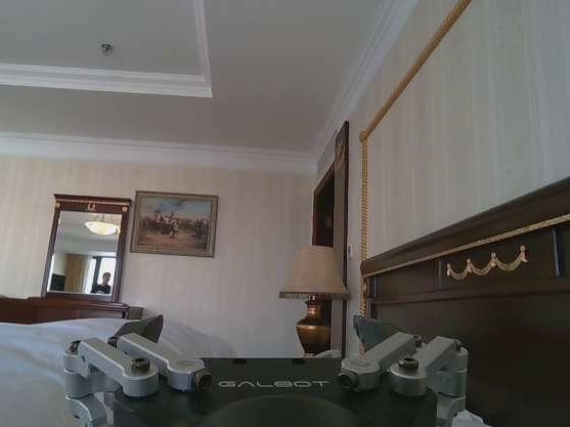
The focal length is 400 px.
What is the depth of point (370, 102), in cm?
230.2
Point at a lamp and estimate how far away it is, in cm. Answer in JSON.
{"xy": [316, 282], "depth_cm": 233.1}
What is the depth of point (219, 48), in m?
2.489
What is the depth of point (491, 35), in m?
1.160
